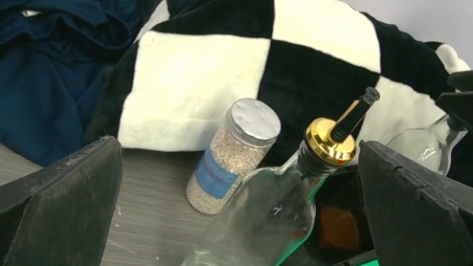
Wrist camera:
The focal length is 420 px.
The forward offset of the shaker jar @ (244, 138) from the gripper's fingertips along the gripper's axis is 15.1 centimetres.
